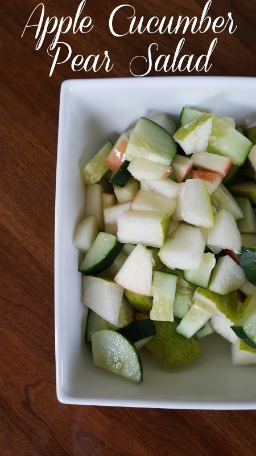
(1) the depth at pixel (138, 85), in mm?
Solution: 348 mm
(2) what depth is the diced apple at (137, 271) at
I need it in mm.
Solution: 347 mm
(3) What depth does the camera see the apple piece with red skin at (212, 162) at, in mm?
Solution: 351 mm
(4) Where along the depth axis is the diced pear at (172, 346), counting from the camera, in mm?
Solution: 358 mm
